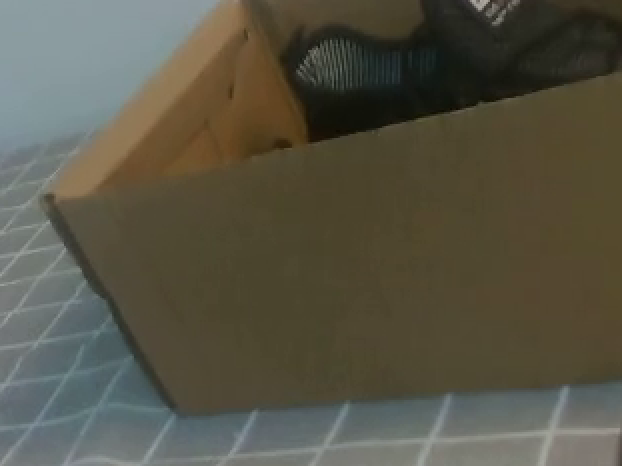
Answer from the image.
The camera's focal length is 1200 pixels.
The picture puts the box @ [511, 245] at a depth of 43.0 cm.
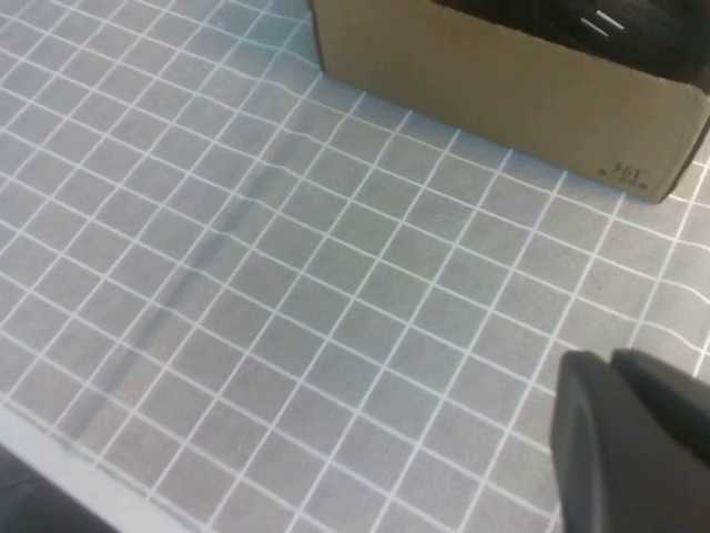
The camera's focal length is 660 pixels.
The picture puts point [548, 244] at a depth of 52.2 cm.
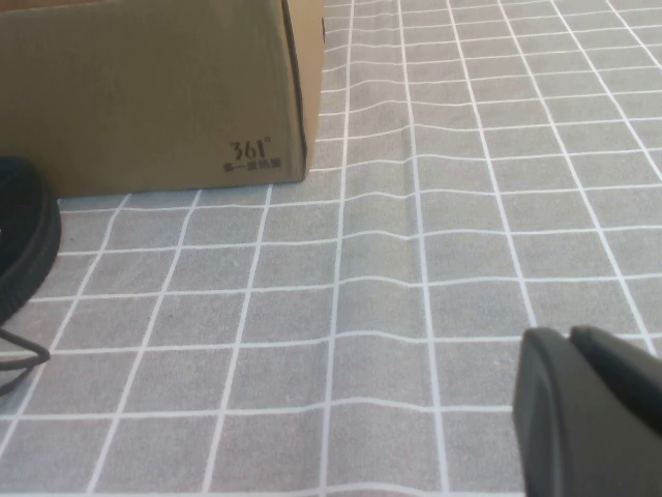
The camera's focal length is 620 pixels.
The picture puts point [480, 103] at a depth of 46.9 cm.
